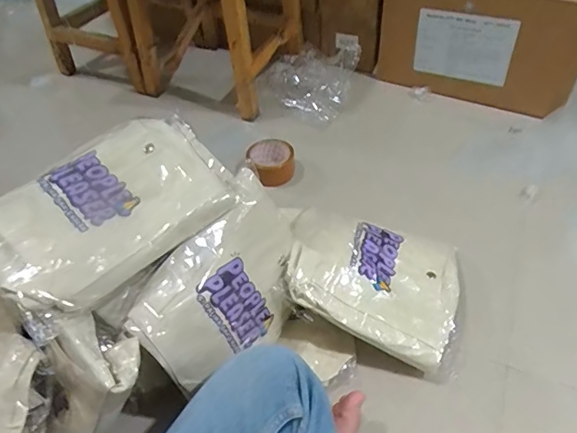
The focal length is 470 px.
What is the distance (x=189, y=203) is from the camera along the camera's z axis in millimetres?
547

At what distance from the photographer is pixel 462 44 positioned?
103.9 cm

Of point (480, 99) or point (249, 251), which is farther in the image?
point (480, 99)

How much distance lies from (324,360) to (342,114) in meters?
0.638

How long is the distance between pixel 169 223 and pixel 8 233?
0.584 ft

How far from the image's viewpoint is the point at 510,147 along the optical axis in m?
1.056

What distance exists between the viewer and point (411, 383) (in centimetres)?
66.4

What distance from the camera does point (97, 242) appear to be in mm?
500

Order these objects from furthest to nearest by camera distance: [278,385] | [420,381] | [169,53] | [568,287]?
[169,53]
[568,287]
[420,381]
[278,385]

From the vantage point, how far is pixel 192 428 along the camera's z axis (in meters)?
0.452

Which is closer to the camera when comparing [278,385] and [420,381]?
[278,385]

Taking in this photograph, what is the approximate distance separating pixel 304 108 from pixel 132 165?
2.082 feet

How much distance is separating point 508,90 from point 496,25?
13.9 centimetres

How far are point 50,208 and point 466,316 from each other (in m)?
0.613

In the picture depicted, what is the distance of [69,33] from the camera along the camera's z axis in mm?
1221

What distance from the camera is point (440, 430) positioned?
0.626 m

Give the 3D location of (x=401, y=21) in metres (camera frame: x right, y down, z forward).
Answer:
(0.253, -0.436, 1.063)

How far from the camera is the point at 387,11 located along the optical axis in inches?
41.90

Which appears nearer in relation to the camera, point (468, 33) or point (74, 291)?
point (74, 291)

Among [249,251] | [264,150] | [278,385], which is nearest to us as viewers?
[278,385]

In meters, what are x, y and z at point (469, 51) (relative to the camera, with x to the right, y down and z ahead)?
(0.396, -0.360, 1.039)

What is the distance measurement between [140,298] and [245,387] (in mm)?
164

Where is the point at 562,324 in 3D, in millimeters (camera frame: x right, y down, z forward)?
(434, 171, 756)
